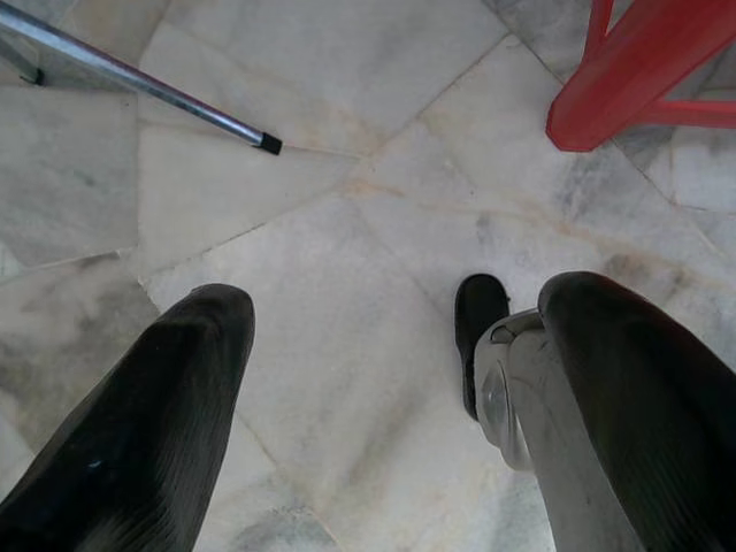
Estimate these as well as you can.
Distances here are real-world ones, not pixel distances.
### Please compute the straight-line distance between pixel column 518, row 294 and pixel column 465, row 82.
29.7 cm

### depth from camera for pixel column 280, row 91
65.9 cm

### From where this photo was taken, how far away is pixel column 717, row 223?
60.3 cm

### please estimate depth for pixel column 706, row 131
60.3 cm

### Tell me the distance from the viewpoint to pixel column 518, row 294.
62.4 cm

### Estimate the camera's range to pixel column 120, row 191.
68.4 cm

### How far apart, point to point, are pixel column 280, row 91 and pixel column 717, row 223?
61.1 cm

